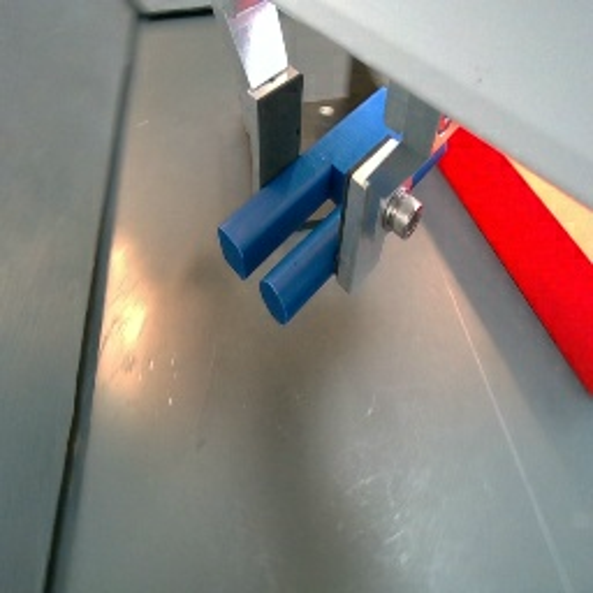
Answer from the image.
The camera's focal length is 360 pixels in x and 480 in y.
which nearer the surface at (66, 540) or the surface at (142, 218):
the surface at (66, 540)
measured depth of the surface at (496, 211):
26.3 cm
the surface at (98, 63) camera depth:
35.0 cm
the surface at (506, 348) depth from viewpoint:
23.6 cm
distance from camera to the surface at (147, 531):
18.8 cm
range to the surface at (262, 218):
14.2 cm
